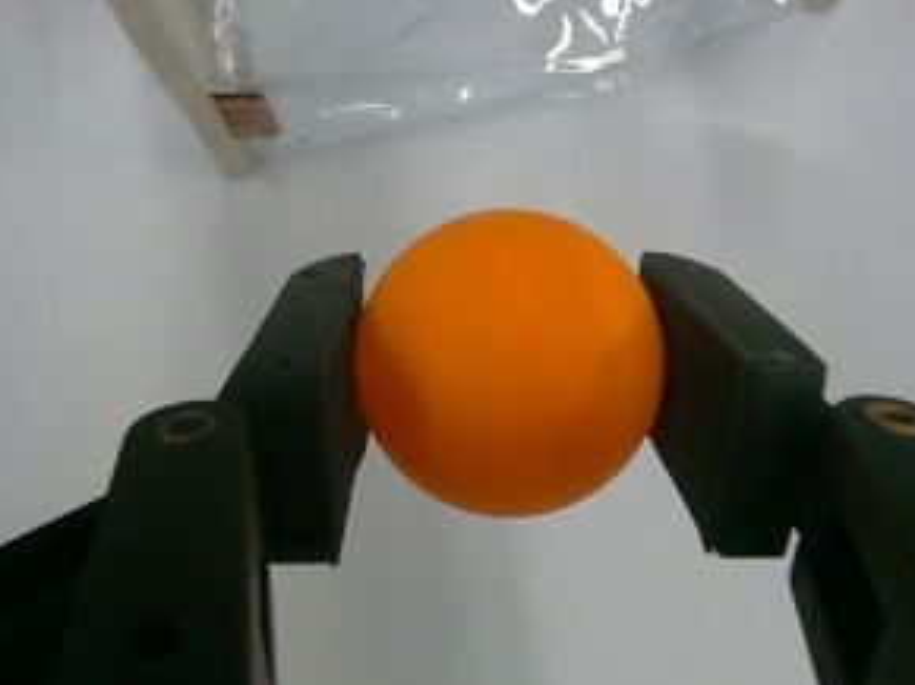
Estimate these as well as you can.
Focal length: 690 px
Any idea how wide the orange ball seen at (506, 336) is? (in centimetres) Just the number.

4.2

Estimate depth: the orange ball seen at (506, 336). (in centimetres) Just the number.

8.8

